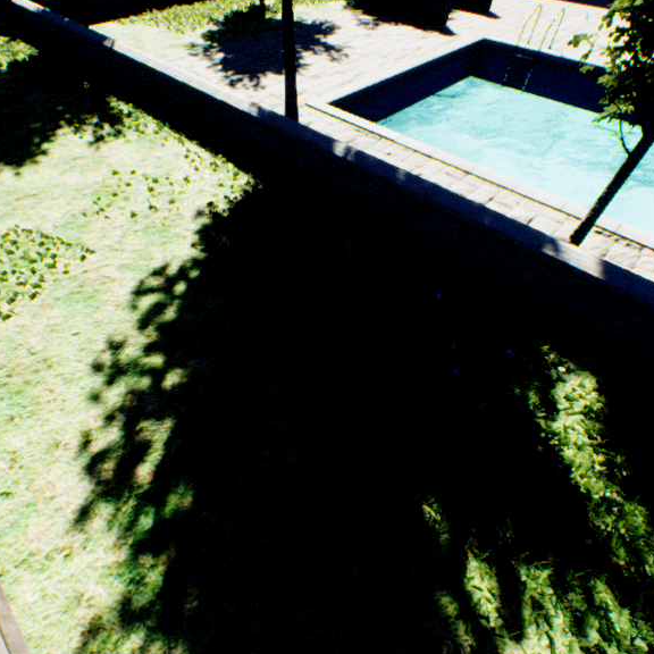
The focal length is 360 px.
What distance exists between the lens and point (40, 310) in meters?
4.40

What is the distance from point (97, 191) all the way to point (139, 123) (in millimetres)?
2527

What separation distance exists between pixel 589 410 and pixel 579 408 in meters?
0.09

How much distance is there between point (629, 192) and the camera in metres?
10.7

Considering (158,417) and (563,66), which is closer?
(158,417)

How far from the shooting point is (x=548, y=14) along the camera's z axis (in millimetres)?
14567

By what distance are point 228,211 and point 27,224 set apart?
304 centimetres

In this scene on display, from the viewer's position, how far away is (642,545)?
3.05 metres

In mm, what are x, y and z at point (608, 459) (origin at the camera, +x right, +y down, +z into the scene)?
(2663, 1269, 3520)

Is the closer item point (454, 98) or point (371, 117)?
point (371, 117)

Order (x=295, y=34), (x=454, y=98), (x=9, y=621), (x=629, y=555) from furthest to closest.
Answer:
(x=454, y=98) > (x=295, y=34) > (x=629, y=555) > (x=9, y=621)

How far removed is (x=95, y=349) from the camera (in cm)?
408

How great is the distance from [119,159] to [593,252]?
8.14m

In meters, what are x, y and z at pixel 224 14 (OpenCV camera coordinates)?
(-3.70, -11.07, 13.18)

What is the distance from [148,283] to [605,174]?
13.2 m

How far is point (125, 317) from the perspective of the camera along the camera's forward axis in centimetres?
440

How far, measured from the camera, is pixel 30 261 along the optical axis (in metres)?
4.89

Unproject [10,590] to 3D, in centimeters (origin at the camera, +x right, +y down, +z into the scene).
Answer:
(-245, 204, 264)

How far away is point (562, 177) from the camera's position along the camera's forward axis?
37.2 ft

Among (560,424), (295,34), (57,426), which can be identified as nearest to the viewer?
(57,426)

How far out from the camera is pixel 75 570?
2.75 m

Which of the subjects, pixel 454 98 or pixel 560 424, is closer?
pixel 560 424

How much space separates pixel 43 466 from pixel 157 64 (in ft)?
26.5
